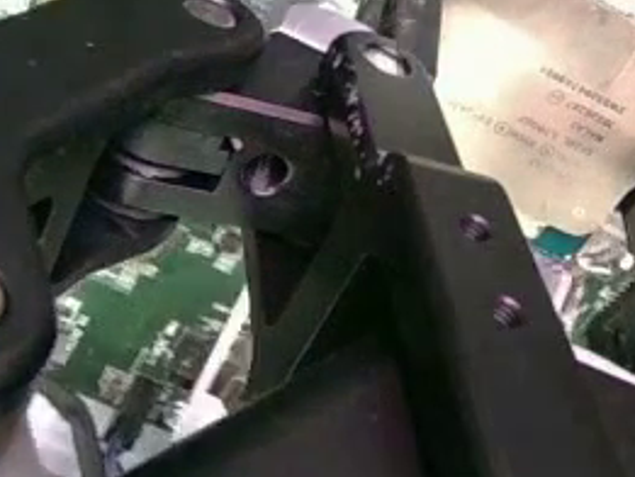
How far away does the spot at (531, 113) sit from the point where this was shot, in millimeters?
143 millimeters.
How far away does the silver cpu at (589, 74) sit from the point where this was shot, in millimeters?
137 millimeters.
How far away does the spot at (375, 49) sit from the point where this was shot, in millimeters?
114 millimeters.
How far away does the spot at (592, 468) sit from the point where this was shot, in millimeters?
67 millimeters.
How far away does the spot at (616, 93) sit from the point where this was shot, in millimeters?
139 millimeters.
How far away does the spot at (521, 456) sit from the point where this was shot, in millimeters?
65 millimeters.
